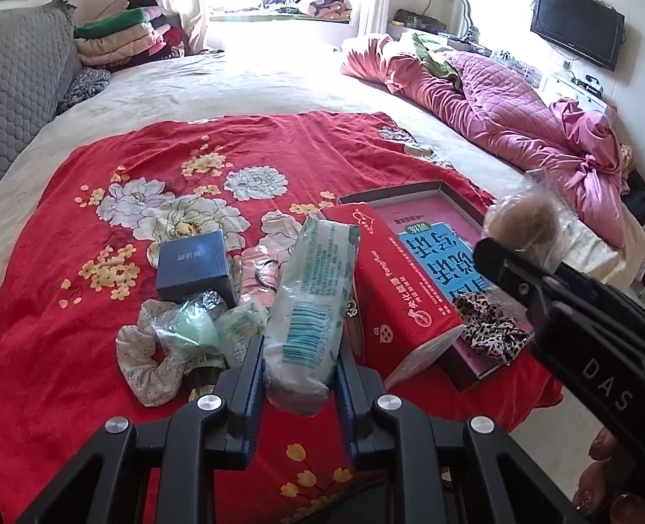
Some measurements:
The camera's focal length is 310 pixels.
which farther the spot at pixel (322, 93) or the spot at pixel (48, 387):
the spot at pixel (322, 93)
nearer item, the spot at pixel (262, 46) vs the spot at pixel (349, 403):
the spot at pixel (349, 403)
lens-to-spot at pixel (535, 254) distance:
4.6 inches
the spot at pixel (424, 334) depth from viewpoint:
9.2 inches
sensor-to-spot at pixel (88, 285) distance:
12.1 inches
